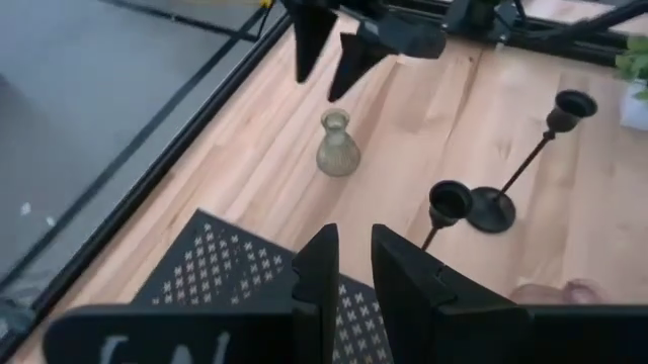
I wonder if the point at column 384, row 205 is further away from the camera than the point at column 368, row 95.
No.
which is nearer, the point at column 195, row 228 or the point at column 178, row 39
Answer in a sentence.
Of the point at column 195, row 228 and the point at column 178, row 39, the lower depth value goes to the point at column 195, row 228.
Give me the range from the camera to the point at column 241, row 290. Answer in a sentence.
The point at column 241, row 290 lies at roughly 11.4 inches from the camera.
how far away is the point at column 470, row 85 from the camera in this shot
Answer in a sentence.
The picture puts the point at column 470, row 85 at a depth of 22.6 inches.
Work out how far the point at column 106, row 98 is from the camera's viewpoint. Answer in a sentence.
In camera coordinates, the point at column 106, row 98 has a depth of 76.1 inches.
How far does the point at column 195, row 228 sit from the point at column 241, row 290? Answer in a sentence.
The actual distance between the point at column 241, row 290 and the point at column 195, row 228 is close to 3.2 inches.
What is the distance between the point at column 368, row 95 and the point at column 178, row 39, measured point to point? Answer in a sentence.
Measured point to point, the point at column 368, row 95 and the point at column 178, row 39 are 82.3 inches apart.
